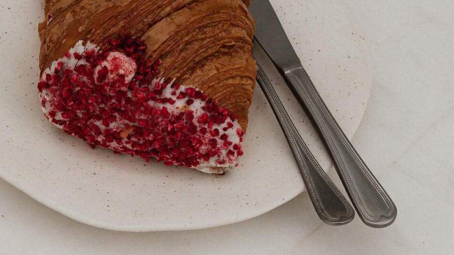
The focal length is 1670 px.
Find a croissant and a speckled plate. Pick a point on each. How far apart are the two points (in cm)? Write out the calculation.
Croissant: at (150, 59), depth ≈ 97.2 cm
Speckled plate: at (104, 173), depth ≈ 96.4 cm
Gap across the image ≈ 7.1 cm
Depth gap = 97.2 − 96.4 = 0.8 cm
Distance = √(gap across the image² + depth gap²) = √(7.1² + 0.8²) = 7.1 cm
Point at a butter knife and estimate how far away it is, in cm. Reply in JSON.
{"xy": [313, 102], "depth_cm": 99.8}
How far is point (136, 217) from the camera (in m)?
0.933
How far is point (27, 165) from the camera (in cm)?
95.9
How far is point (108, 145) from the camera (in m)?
0.973
